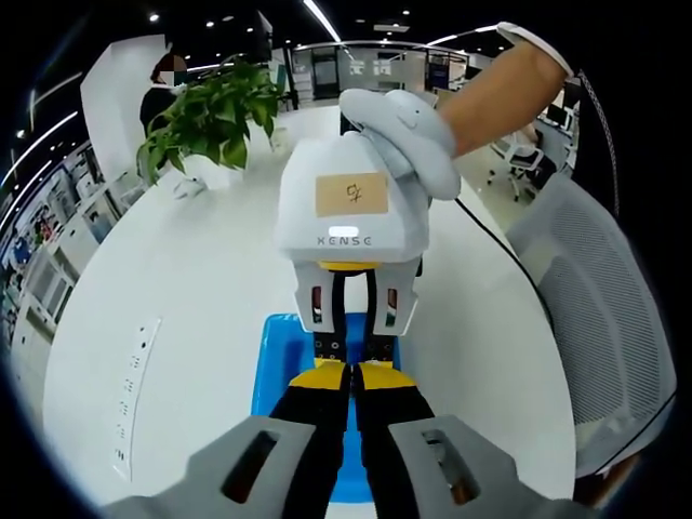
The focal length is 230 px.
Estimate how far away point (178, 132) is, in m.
0.34
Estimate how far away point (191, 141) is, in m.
0.34
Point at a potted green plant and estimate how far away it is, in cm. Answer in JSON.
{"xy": [208, 118], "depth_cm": 33.1}
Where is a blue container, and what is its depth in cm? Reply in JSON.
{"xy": [287, 351], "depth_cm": 22.3}
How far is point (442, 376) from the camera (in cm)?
20.1
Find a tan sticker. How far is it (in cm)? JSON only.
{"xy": [359, 194], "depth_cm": 7.9}
